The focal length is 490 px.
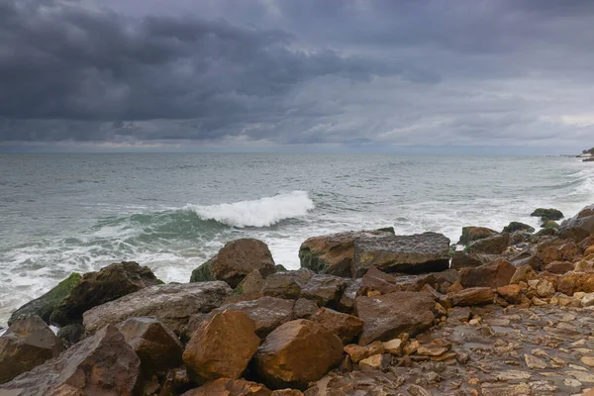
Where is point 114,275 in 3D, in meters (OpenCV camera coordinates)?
(-3.29, 1.40, 8.83)

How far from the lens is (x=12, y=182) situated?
47.2 m

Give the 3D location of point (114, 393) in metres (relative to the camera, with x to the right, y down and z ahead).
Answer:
(-1.54, 1.65, 4.13)

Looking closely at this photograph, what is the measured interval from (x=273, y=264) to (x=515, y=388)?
6331 mm

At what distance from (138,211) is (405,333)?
2370cm

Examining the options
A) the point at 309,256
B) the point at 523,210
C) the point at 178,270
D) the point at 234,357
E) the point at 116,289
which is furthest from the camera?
the point at 523,210

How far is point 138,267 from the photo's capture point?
966 cm

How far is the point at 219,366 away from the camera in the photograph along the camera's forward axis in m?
4.22

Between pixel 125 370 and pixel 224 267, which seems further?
pixel 224 267

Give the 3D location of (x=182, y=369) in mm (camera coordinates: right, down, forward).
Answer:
(-1098, 1650, 4711)

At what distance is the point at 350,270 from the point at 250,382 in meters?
6.05

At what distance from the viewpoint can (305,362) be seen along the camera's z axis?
4.39 m

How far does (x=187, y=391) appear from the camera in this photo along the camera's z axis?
14.1 ft

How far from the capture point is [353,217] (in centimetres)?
2383

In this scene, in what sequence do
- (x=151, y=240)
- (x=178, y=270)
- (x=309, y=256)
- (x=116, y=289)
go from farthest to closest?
(x=151, y=240)
(x=178, y=270)
(x=309, y=256)
(x=116, y=289)

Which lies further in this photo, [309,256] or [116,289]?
[309,256]

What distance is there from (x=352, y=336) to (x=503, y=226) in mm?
16944

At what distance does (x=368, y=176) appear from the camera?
5597 centimetres

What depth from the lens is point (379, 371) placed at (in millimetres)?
4512

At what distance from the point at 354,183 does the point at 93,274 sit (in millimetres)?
37924

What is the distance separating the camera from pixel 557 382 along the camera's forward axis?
403 centimetres

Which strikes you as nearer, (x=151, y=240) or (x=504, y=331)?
(x=504, y=331)

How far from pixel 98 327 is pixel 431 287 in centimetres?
445
